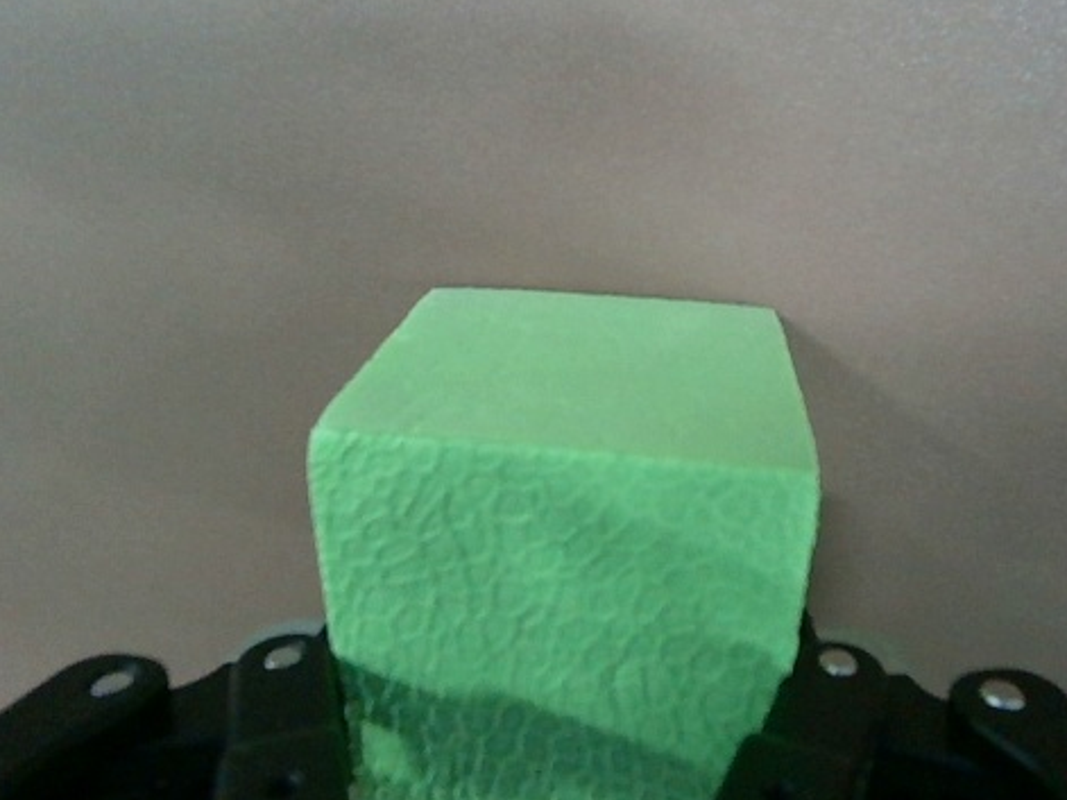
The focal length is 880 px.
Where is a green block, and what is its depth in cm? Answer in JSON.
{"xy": [567, 488], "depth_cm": 10.3}
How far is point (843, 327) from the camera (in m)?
0.149
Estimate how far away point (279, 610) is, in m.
0.176
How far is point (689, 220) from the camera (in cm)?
14.7
